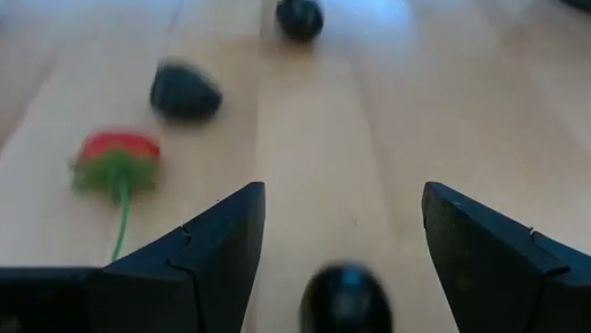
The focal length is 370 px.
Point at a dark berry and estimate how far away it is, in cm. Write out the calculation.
Pixel: (344, 300)
Edges: (302, 299), (387, 299)
Apparent size = 387 - 302 = 85 px
Real size ~ 2.3 cm
Depth = focal length * real size / apparent size = 370 * 2.3 / 85 = 10.0 cm
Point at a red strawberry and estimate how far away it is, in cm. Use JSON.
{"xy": [115, 157], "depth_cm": 12.1}
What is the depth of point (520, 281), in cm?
6.3
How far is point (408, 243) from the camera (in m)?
0.13
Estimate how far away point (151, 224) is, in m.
0.12
